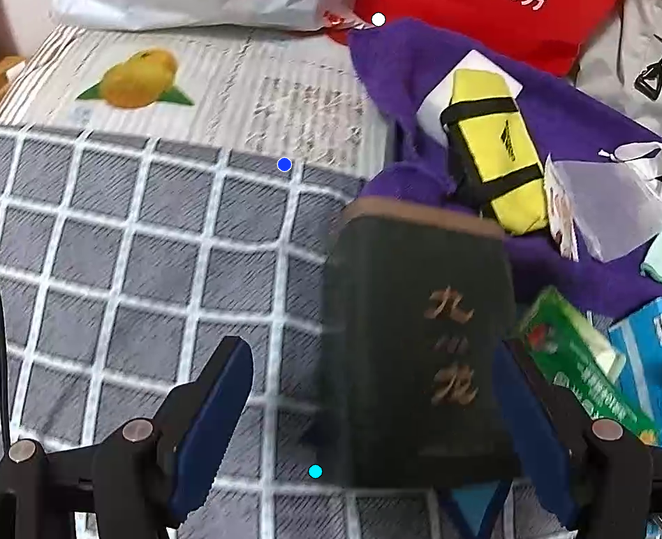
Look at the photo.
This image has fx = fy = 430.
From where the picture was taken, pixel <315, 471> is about 18.0 cm away.
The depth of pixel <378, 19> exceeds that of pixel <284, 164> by 11.5 cm.
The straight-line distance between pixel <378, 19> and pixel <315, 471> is 37.4 cm.
